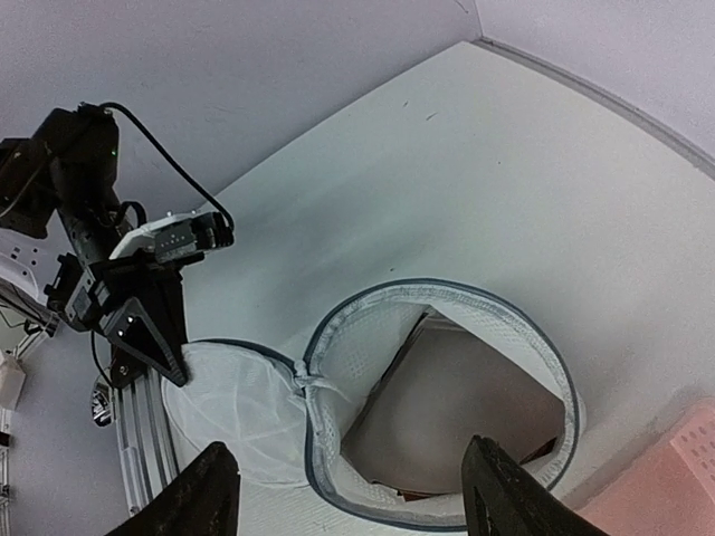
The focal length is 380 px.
1. depth from camera for the bra located at 464,408
262 mm
2. camera distance: the surface at 295,268 less than the surface at 173,137? Return a boolean.
true
3. Is the surface at 590,92 more remote from the camera than the surface at 117,510? Return a boolean.
true
4. From where this photo was taken, how far away is the surface at 114,88?
462 mm
5. How distant is the bra located at 464,408 from the surface at 117,510?
443 mm
6. From where this photo was taken, how far away is the surface at 419,191?
451 mm
7. what depth is the surface at 446,222 at
412 mm
